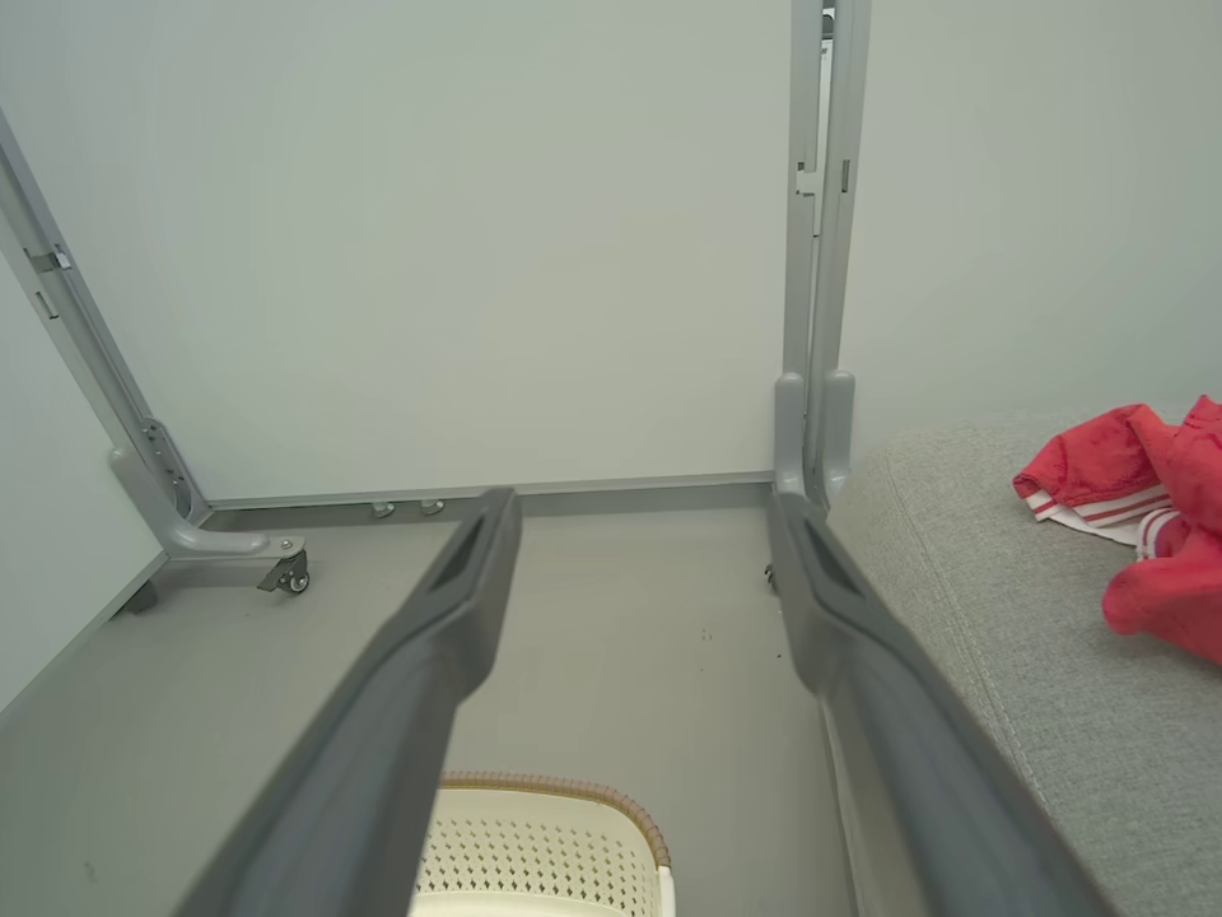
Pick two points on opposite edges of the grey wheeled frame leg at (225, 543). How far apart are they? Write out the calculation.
Physical size ≈ 27.1 cm
Edge pixels: (128, 494), (307, 585)
Apparent size = √((307 − 128)² + (585 − 494)²) = 201 px
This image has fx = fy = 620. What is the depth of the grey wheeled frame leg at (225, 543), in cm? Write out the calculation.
Depth = focal length × physical size / apparent size = 620 × 27.1 / 201 = 83.6 cm
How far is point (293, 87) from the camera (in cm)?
69.5
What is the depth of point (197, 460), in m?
0.976
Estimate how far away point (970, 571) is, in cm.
36.6
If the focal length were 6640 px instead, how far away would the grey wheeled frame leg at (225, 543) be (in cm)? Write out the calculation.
Depth = focal length × physical size / apparent size = 6640 × 27.1 / 201 = 895.2 cm
